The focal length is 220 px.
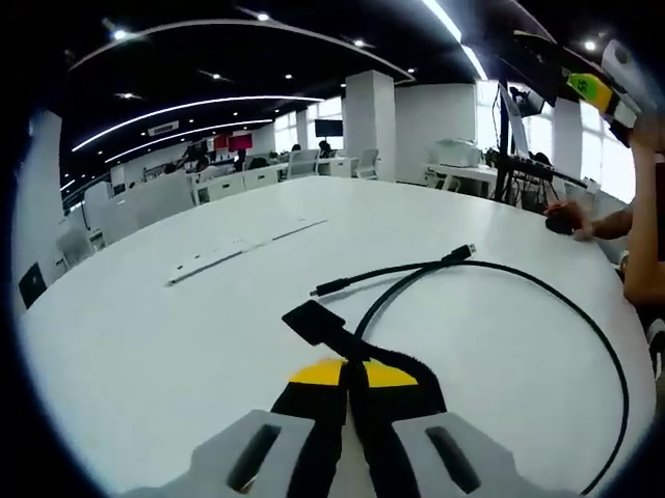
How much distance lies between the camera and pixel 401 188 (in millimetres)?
674

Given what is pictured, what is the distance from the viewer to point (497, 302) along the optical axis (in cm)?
17.4

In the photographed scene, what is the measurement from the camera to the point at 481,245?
28.4 cm

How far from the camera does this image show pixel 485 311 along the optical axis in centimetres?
16.6

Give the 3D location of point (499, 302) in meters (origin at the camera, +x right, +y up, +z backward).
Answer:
(0.147, -0.045, -0.174)

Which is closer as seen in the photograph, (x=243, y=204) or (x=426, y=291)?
(x=426, y=291)

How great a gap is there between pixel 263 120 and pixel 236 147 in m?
2.362

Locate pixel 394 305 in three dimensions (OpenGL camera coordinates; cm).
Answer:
(4.0, -4.3, -18.6)

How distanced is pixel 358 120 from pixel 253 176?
2.646 meters

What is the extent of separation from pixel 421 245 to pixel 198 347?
286 millimetres

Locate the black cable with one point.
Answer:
(502, 268)

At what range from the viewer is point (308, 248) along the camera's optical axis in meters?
0.297

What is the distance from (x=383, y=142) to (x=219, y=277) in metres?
4.194

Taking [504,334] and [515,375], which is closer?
[515,375]

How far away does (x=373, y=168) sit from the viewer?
11.122 ft

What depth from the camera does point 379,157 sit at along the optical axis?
3751 mm

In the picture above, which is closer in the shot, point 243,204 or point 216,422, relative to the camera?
point 216,422

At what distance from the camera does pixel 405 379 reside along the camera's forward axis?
8.0 centimetres
